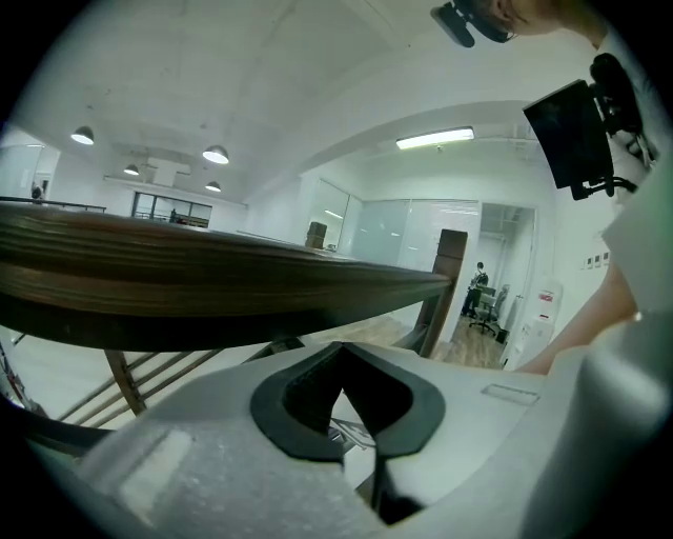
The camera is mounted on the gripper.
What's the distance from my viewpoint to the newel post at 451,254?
about 2.4 feet
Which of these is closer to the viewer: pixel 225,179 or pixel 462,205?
pixel 462,205
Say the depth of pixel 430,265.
about 7.9 feet
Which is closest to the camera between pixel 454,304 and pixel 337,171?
pixel 454,304
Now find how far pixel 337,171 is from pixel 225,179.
about 14.6 feet
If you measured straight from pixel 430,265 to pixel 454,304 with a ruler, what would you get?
about 2.4 feet
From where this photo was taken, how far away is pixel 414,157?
about 8.6 feet
